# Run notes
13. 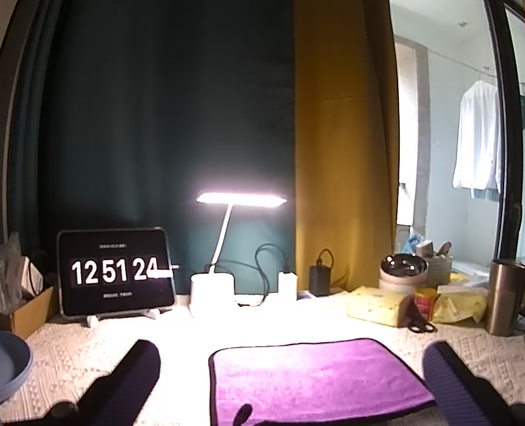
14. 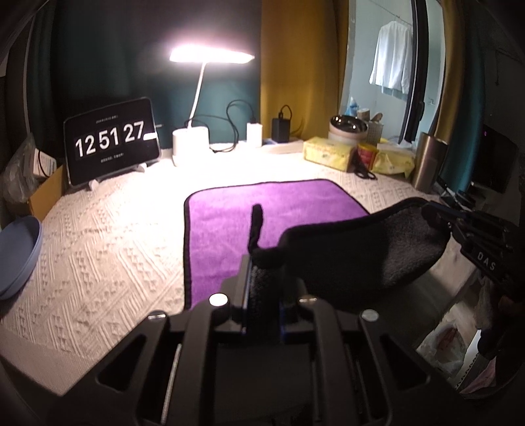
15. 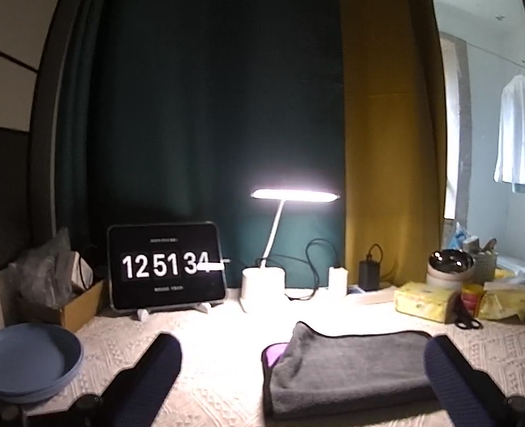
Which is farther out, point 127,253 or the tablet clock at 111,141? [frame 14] the tablet clock at 111,141
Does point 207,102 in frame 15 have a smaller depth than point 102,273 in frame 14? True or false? false
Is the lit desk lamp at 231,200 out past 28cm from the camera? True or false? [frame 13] true
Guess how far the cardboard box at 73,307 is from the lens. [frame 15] 45.3cm
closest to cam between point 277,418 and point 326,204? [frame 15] point 277,418
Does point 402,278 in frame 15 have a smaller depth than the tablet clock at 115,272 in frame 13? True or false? false
